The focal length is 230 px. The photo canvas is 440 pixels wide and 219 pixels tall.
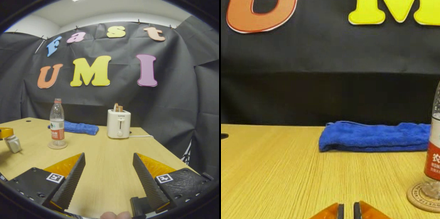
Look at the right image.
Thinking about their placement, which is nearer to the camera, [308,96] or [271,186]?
[271,186]

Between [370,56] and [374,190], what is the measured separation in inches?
17.44

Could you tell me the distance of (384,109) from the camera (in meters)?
0.642

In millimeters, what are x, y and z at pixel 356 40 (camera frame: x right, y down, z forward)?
(72, -228, 627)

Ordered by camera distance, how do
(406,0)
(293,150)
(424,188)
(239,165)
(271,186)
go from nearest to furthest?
(424,188)
(271,186)
(239,165)
(293,150)
(406,0)

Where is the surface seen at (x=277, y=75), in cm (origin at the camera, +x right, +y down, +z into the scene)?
(-16.2, -11.9, 67.2)

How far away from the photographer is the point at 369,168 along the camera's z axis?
1.250 ft

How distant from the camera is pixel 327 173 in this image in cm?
36.4

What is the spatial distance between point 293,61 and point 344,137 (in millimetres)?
317

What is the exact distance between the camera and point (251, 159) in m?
0.417

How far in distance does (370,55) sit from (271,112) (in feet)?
1.187

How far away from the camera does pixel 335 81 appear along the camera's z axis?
25.45 inches

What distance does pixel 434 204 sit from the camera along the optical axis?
0.245 metres

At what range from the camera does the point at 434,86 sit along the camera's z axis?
60.2 centimetres

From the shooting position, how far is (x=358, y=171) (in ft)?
1.213

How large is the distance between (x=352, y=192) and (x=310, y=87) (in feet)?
1.401

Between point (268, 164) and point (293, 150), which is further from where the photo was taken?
point (293, 150)

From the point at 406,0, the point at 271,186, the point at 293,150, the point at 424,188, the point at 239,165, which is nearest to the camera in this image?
the point at 424,188

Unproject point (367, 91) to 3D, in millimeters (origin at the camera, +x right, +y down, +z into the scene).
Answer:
(106, -59, 637)

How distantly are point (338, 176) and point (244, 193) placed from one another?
0.155 metres

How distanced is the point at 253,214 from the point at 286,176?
0.120 meters

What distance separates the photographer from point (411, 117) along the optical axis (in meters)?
0.633

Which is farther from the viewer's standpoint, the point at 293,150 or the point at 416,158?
the point at 293,150
